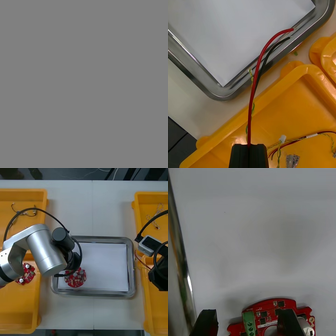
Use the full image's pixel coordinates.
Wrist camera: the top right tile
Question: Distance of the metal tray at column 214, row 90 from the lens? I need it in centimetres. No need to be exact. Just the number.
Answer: 26

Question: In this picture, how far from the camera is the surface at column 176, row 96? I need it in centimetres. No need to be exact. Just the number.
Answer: 30

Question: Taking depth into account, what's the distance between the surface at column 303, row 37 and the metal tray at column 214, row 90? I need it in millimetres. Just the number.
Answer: 174

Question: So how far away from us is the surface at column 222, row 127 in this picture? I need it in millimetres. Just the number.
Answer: 254

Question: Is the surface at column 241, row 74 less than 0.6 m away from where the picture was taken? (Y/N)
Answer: Y

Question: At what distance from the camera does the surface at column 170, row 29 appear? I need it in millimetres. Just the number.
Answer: 245

